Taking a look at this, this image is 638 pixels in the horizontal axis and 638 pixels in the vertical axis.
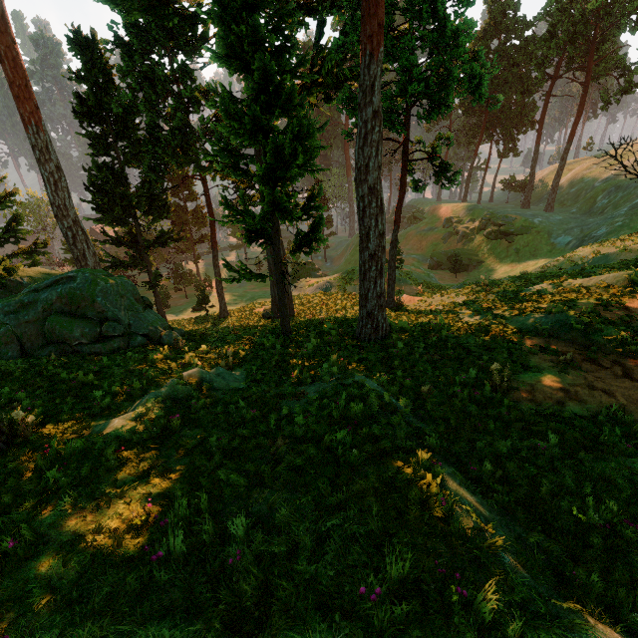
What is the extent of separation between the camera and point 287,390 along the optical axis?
7875 mm

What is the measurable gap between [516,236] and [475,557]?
47.8 m

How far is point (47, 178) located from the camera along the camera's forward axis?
21.5 metres

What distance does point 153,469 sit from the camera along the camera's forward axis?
493cm

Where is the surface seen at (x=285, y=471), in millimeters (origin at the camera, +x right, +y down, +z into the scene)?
(-456, 2074, 4352)

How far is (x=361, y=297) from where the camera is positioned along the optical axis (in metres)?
11.9

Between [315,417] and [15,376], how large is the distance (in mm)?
10369

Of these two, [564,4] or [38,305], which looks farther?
[564,4]

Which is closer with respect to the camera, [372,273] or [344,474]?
[344,474]

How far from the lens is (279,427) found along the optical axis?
5.79 meters

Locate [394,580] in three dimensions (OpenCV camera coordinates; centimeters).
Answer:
(66, 231, 281)

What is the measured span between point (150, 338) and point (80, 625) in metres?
14.3

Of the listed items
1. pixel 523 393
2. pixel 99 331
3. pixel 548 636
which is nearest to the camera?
pixel 548 636

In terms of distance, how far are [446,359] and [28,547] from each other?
31.8ft

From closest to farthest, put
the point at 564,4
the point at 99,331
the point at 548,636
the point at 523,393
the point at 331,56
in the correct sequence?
the point at 548,636 → the point at 523,393 → the point at 99,331 → the point at 331,56 → the point at 564,4

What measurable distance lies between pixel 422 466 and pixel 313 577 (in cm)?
210

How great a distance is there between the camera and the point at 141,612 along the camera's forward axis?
113 inches

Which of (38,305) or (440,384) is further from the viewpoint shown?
(38,305)

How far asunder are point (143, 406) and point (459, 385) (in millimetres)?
7204

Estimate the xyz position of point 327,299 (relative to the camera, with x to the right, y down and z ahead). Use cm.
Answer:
(83, -190, 3123)

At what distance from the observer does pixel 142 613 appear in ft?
9.39

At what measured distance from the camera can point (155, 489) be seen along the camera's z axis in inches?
175

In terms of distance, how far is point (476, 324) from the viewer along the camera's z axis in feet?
40.3
